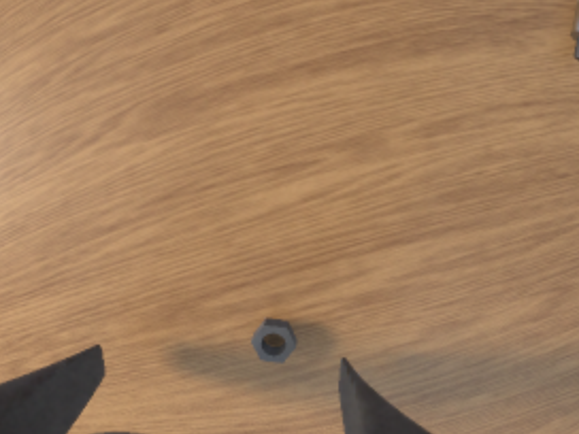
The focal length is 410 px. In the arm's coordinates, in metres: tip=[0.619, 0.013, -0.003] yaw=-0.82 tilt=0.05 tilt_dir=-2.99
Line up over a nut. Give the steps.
Nut: at (269, 349)
Going straight down, the gripper lands at: (221, 355)
Error right in the picture ≈ 0.021 m
Error up in the picture ≈ 0.006 m
Picture right, in the arm's axes = (cos(yaw), sin(yaw)) = (cos(-0.82), sin(-0.82)) = (0.682, -0.731)
Picture up, in the arm's axes = (-sin(yaw), cos(yaw)) = (0.731, 0.682)
Move = error right · picture right + error up · picture up = 0.021 · (0.682, -0.731) + 0.006 · (0.731, 0.682) = (0.019, -0.011) m
Target = tip + move = (0.619, 0.013) + (0.019, -0.011) = (0.638, 0.002) m
Distance to move = √(0.019² + (-0.011)²) = 0.022 m
Lined up before the move (within 0.02 m)? 0.022 ≥ 0.02, so no
